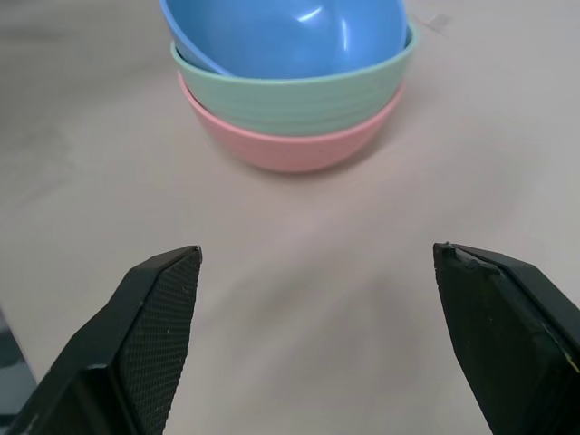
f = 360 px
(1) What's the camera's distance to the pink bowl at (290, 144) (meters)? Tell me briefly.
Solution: Relative to the camera, the pink bowl at (290, 144) sits at a depth of 0.195 metres.
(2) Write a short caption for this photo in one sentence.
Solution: A stack of colourful bowls sits on a pale surface in front of an open gripper.
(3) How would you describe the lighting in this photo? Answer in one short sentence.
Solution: The lighting is soft and fairly even, with faint shadows on the surface and small bright reflections.
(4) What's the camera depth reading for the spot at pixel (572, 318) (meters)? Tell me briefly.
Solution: Along the camera's viewing axis, the spot at pixel (572, 318) is 0.060 metres out.
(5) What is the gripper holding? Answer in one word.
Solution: Nothing
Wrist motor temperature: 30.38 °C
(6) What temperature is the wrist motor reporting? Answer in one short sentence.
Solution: The wrist motor is reporting 30.38 °C.
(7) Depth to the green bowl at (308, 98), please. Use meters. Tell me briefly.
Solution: Measured from the camera, the green bowl at (308, 98) is 0.177 metres away.
